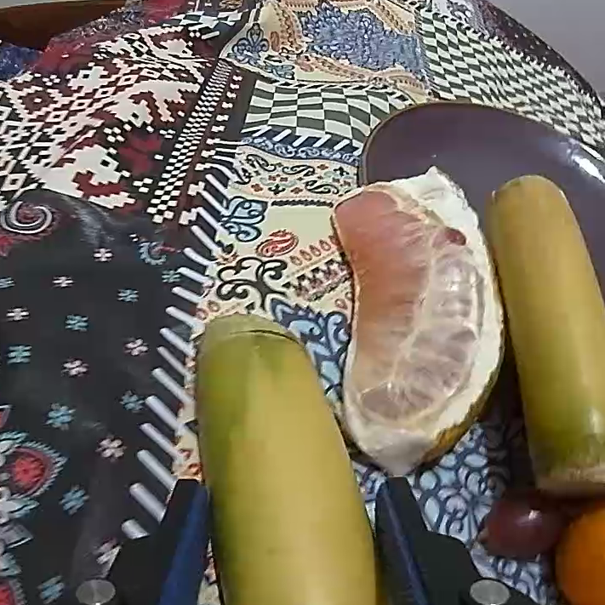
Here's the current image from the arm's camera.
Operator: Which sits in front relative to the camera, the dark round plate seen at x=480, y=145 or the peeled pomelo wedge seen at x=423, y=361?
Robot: The peeled pomelo wedge
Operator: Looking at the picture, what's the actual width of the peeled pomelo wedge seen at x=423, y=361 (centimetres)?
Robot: About 4.9 centimeters
